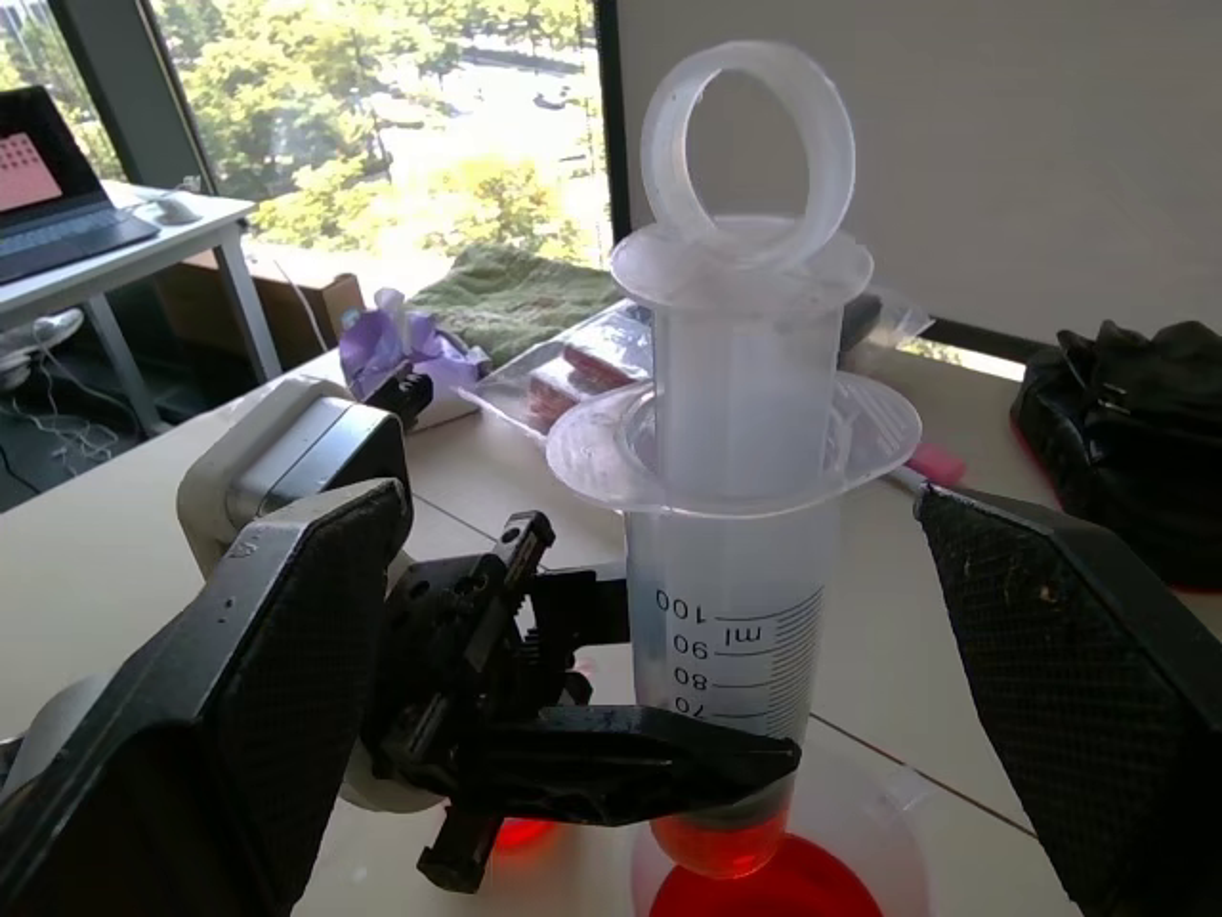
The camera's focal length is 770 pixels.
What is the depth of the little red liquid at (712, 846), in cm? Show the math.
Physical span ≈ 2.7 cm
Endpoints: (665, 850), (779, 841)
Apparent span = √((779 − 665)² + (850 − 841)²) = 114 px
Distance from the camera = focal length × physical span / apparent span = 770 × 2.7 / 114 = 18.2 cm
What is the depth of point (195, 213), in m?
1.235
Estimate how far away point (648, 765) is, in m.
0.143
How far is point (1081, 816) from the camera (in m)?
0.069
